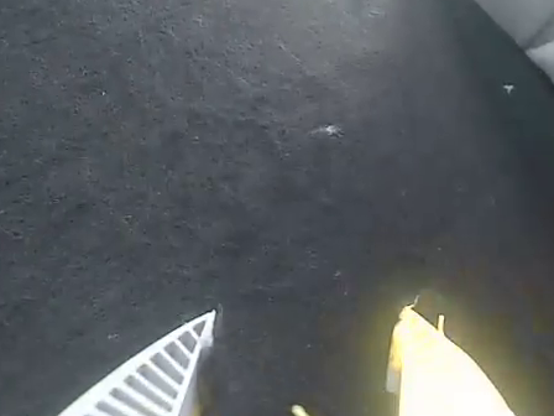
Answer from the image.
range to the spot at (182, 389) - 97 mm.
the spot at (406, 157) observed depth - 302 mm.
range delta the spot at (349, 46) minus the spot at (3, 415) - 160 mm.
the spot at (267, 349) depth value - 216 mm.
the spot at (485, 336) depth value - 257 mm.
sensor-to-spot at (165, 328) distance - 206 mm.
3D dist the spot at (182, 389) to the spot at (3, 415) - 108 mm.
